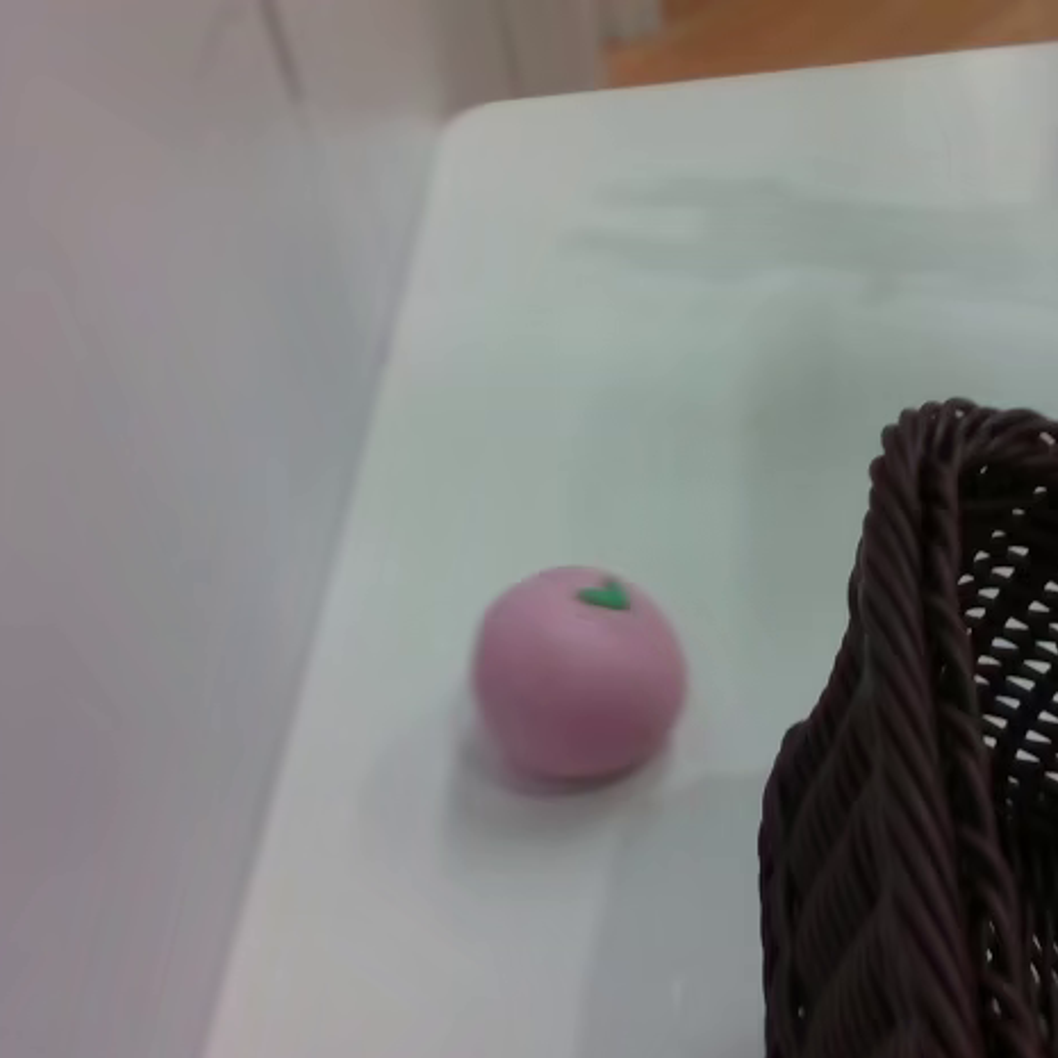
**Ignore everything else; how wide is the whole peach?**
The whole peach: about 6.3 cm.

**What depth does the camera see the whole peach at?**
The camera is 39.1 cm from the whole peach.

